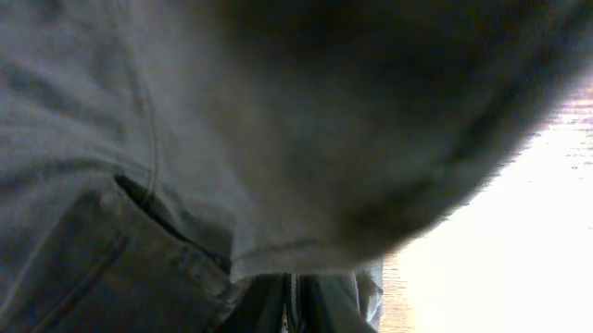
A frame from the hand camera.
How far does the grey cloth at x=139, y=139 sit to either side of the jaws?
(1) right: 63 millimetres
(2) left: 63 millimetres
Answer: (2) left: 63 millimetres
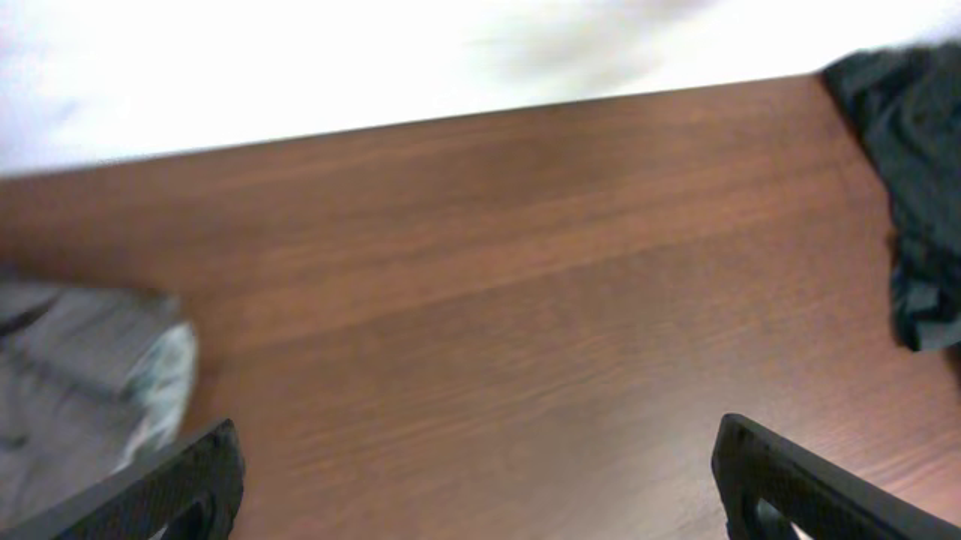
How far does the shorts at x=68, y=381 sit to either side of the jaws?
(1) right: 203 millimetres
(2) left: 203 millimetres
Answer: (2) left: 203 millimetres
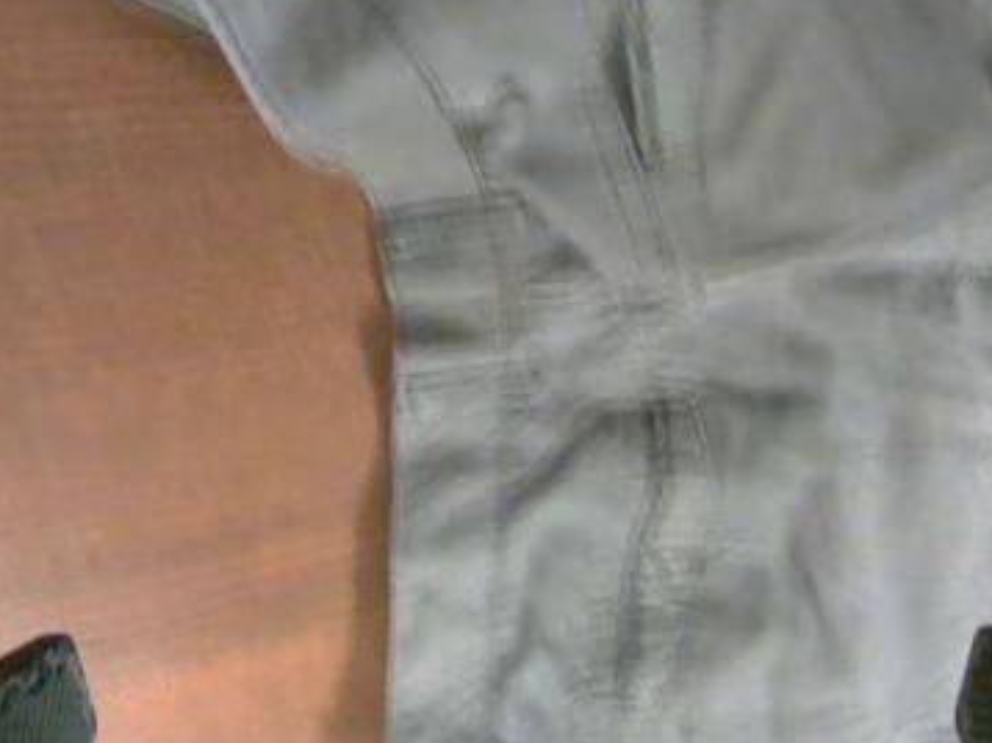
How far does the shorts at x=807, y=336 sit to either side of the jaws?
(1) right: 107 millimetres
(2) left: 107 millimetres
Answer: (1) right: 107 millimetres
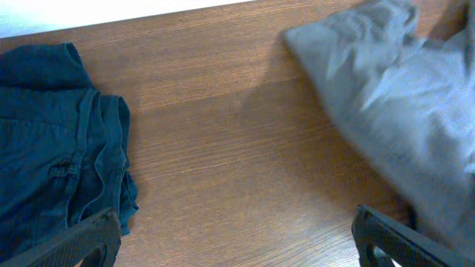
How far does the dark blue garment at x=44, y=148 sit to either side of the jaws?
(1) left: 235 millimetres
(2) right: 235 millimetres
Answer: (1) left: 235 millimetres
